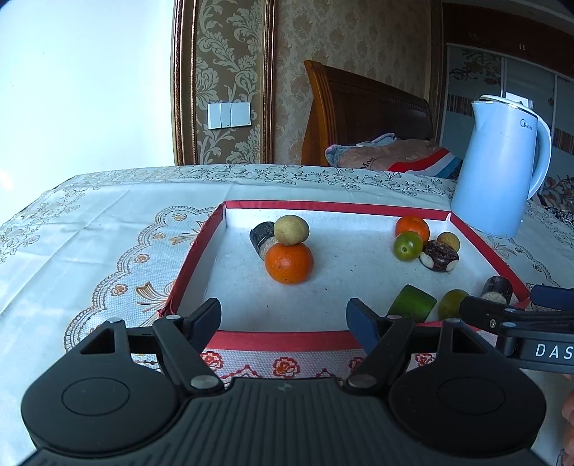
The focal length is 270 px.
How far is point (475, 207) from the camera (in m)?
0.371
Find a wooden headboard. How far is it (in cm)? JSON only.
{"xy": [365, 114], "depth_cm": 134.7}
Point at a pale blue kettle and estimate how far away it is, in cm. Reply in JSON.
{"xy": [499, 168], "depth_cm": 32.3}
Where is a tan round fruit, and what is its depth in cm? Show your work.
Pixel: (291, 229)
Edge pixels: (273, 230), (309, 230)
Span in pixels = 309 − 273 = 36 px
True span ≈ 3.2 cm
Depth = focal length × true span ÷ span in pixels = 270 × 3.2 ÷ 36 = 24.0 cm
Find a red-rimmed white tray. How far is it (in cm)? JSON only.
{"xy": [283, 340], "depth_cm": 16.5}
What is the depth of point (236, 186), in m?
0.466
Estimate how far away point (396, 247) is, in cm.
27.8
